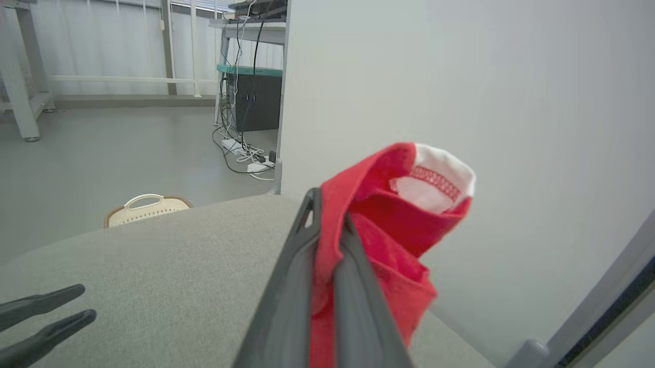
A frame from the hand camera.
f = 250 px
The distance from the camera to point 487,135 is 399 millimetres.
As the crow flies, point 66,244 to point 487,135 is 672 millimetres.
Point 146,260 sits 360 millimetres from the camera.
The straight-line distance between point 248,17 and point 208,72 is 1279 millimetres.
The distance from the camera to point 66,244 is 363 millimetres.
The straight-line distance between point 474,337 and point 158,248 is 603 millimetres.
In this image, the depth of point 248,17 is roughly 1257 millimetres.
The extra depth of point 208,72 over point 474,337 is 1826 millimetres.
